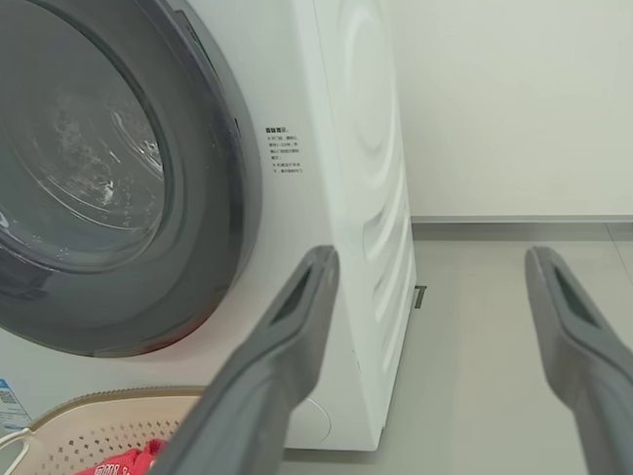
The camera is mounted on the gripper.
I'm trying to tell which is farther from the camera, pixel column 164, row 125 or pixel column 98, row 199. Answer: Pixel column 98, row 199
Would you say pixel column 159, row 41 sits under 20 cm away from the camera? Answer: No
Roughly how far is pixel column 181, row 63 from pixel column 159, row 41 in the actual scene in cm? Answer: 2.3 cm
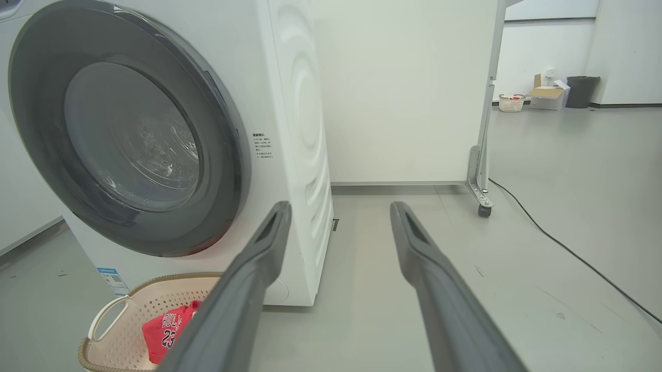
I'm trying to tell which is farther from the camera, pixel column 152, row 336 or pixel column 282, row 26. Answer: Pixel column 152, row 336
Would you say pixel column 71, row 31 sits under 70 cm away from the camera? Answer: Yes
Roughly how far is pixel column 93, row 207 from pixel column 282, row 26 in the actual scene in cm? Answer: 50.7 cm
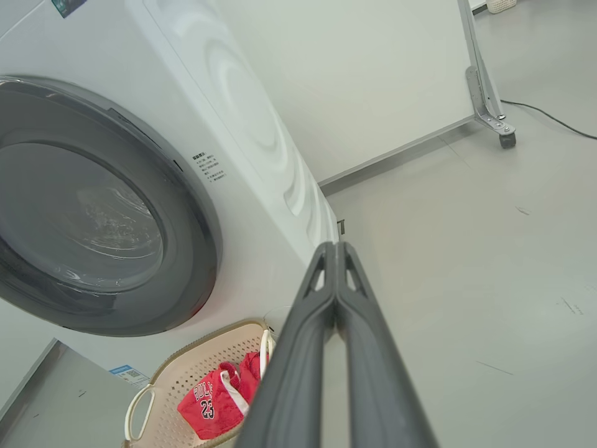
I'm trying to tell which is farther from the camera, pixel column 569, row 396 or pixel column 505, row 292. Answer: Pixel column 505, row 292
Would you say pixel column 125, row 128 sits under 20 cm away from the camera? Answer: No
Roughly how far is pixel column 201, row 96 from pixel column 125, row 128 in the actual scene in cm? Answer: 9.9 cm
